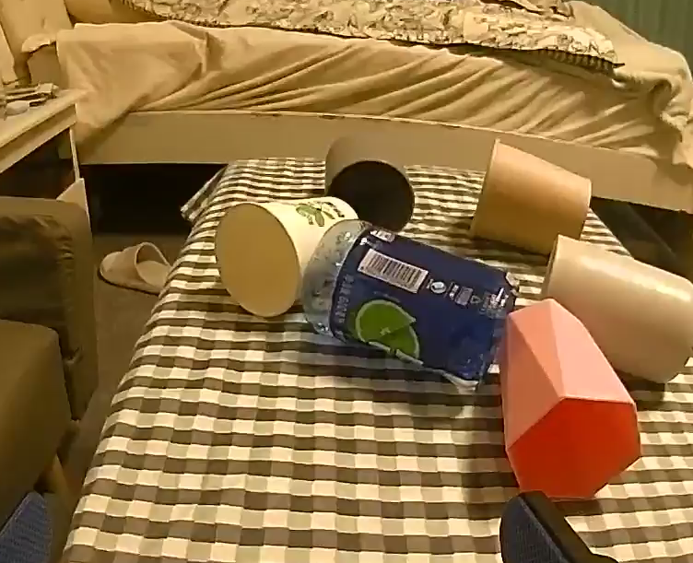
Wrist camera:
Okay, the pink faceted cup located at (568, 415) versus the tan cup located at (531, 198): which one's closer to the camera? -> The pink faceted cup is nearer.
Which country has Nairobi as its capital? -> Kenya
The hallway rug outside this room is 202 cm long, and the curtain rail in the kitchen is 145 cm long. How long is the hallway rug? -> 202 cm
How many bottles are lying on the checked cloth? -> There is one bottle.
In terms of distance from the camera, does the black-mouthed grey cup located at (369, 184) exceed the blue plastic bottle located at (416, 304)? Reply YES or NO. -> YES
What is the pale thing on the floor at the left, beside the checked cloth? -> A slipper
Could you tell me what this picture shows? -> Several cup-like containers, a blue-labelled bottle and a pink and red six-sided object lie on a checked cloth in front of a bed.
What's the extra depth of the bed located at (388, 74) beyond the leaf-printed white cup located at (277, 258)? -> 37.7 inches behind.
